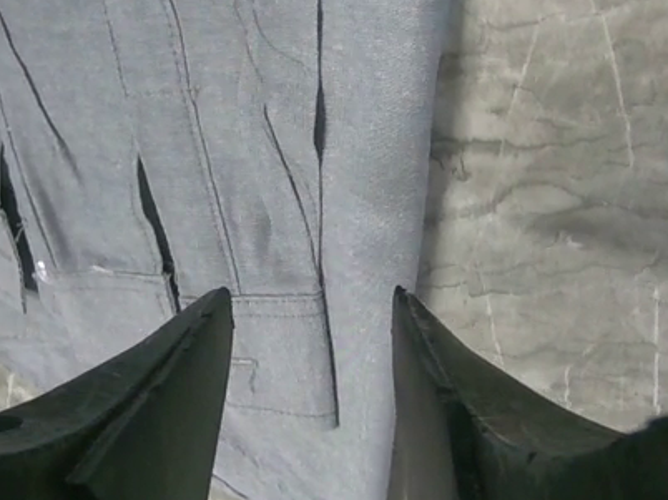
Work out how far the surface at (570, 97) is from the surface at (308, 52). Measure in centimetres. Use a full sentence. -> A straight line from the surface at (570, 97) to the surface at (308, 52) would be 6.9 centimetres long.
I want to know how far the surface at (570, 97) is from the camera. Measure in centimetres. Use a full sentence. -> The estimated depth of the surface at (570, 97) from the camera is 14.8 centimetres.
Determine whether the surface at (392, 52) is positioned at a distance of less than 10 centimetres from the camera. -> No.
Can you see whether the surface at (95, 349) or the surface at (301, 132) is farther from the camera? Use a full sentence. -> When the surface at (95, 349) and the surface at (301, 132) are compared by camera distance, the farther is the surface at (95, 349).
depth of the surface at (218, 465)
Measure in centimetres. Use a full sentence. -> Looking through the camera, the surface at (218, 465) is about 28.0 centimetres away.
Camera distance of the surface at (376, 263)? Measure in centimetres. Use a full sentence. -> The camera sees the surface at (376, 263) at a depth of 19.6 centimetres.
